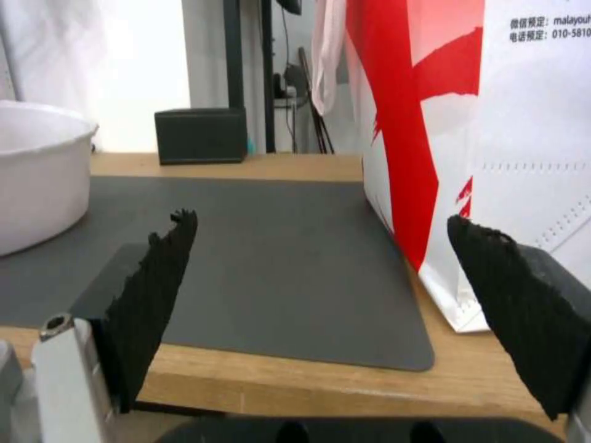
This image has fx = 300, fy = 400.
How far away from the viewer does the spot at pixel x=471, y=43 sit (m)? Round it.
About 0.19 metres.
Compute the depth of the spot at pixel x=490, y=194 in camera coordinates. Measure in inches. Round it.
8 inches or so.
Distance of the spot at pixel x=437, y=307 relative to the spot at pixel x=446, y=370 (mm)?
Just about 60 millimetres.
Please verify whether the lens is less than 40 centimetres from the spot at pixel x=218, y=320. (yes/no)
Yes
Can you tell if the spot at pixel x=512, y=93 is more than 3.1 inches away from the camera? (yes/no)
Yes
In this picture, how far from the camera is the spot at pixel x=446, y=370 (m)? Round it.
It's roughly 0.20 metres from the lens.
